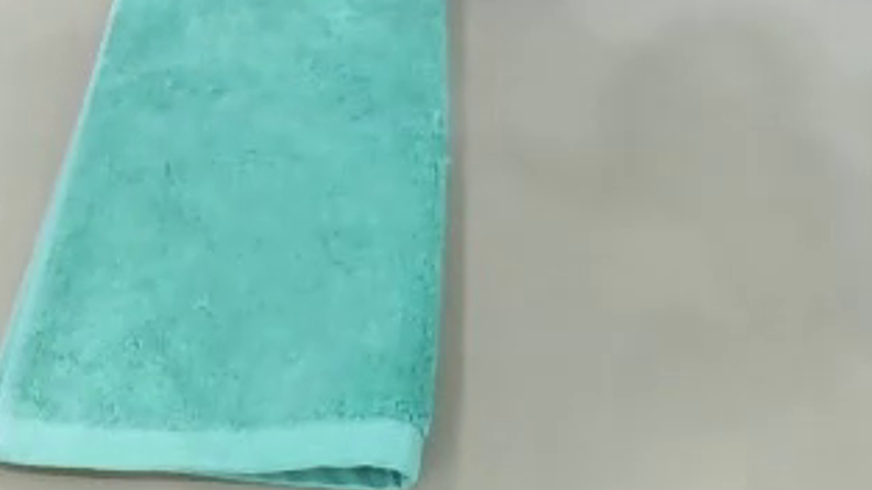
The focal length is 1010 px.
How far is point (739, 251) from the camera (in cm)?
41.7
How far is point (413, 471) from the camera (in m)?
0.359
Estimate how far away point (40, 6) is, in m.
0.510
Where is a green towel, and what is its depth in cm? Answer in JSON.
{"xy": [224, 318], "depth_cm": 40.2}
